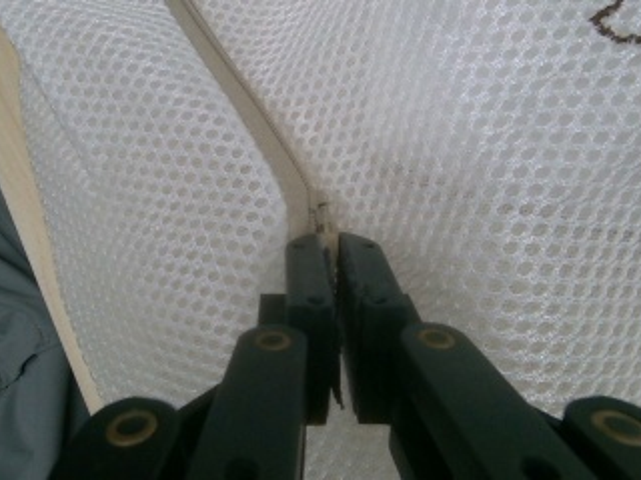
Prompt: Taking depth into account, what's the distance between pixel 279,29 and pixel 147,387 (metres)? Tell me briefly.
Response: Around 0.111 m.

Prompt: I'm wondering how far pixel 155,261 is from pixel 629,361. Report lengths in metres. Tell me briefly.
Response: Approximately 0.127 m.

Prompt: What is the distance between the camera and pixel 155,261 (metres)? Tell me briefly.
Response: Approximately 0.098 m.

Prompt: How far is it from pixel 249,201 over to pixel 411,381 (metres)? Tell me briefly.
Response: Straight line: 0.052 m.

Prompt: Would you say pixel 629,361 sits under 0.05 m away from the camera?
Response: no

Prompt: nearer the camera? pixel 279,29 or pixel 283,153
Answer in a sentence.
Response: It looks like pixel 283,153 is nearer.

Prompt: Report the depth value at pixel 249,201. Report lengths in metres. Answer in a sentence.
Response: I'd estimate 0.096 m.

